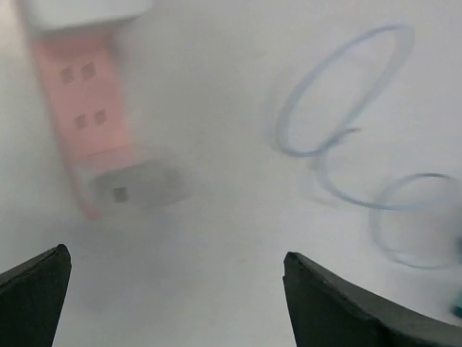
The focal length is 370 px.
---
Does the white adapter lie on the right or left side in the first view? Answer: left
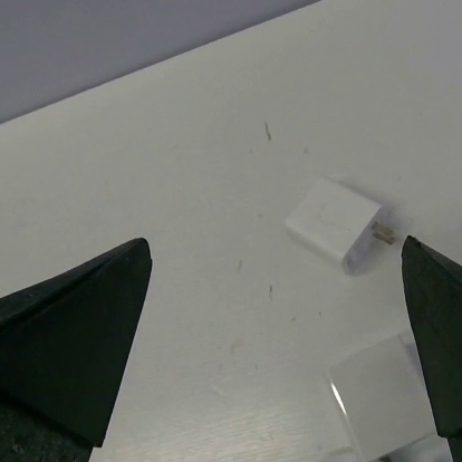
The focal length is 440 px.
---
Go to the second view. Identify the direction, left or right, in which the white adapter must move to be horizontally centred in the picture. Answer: left
